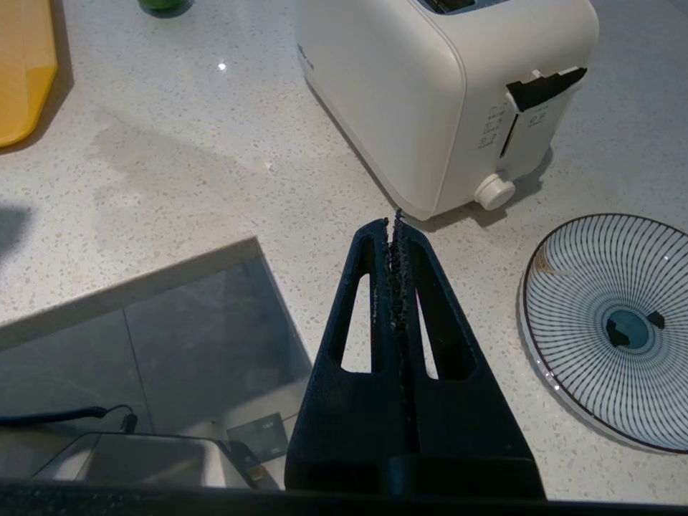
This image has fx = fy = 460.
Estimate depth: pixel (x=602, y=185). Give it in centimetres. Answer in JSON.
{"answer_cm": 44.2}
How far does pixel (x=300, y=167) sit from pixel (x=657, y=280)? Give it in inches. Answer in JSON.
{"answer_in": 12.7}
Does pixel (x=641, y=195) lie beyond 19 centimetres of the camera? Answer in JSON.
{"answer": true}
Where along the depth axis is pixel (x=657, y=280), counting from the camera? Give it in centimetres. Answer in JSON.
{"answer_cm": 38.4}
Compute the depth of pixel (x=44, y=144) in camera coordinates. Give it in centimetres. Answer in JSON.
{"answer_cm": 42.4}
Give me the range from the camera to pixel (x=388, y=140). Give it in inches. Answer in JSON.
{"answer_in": 13.8}
